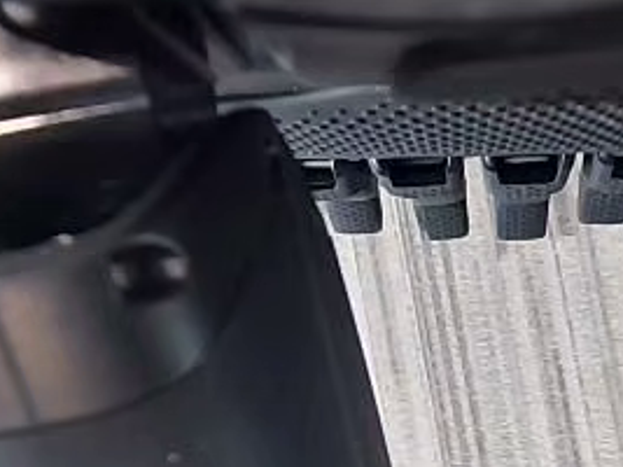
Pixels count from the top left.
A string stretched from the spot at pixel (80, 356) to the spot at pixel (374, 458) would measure three centimetres.
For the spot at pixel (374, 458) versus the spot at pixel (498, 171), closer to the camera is the spot at pixel (374, 458).
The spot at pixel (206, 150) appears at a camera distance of six centimetres.
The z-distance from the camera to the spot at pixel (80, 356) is five centimetres.
